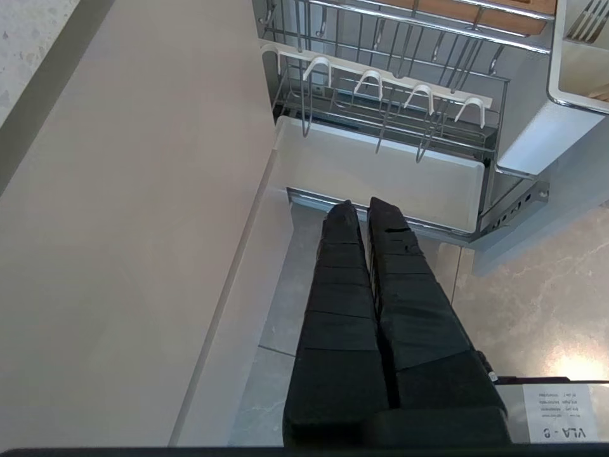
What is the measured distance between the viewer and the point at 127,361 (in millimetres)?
262

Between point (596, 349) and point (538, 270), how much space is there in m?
0.196

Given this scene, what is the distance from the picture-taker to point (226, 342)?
0.495 meters

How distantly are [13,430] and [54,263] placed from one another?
7.2 cm

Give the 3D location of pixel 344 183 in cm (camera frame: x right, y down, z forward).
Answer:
(7.5, -8.4, 78.2)

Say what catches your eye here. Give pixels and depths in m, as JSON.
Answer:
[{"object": "rack", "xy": [393, 127], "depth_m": 0.756}]

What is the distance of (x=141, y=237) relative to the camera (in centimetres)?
24.4

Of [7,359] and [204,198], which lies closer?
[7,359]

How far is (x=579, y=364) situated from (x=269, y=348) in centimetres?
64.8

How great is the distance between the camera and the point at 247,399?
0.842m

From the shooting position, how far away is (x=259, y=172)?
476mm

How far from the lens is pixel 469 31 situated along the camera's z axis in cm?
42.7

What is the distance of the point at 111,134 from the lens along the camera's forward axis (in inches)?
7.70

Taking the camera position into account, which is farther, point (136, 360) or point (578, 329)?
point (578, 329)

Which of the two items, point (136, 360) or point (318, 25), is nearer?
point (136, 360)

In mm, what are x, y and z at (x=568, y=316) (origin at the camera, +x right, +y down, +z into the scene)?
(566, 189, 857)

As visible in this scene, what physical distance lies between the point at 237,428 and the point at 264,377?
11.0cm

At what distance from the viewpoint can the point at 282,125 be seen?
799mm
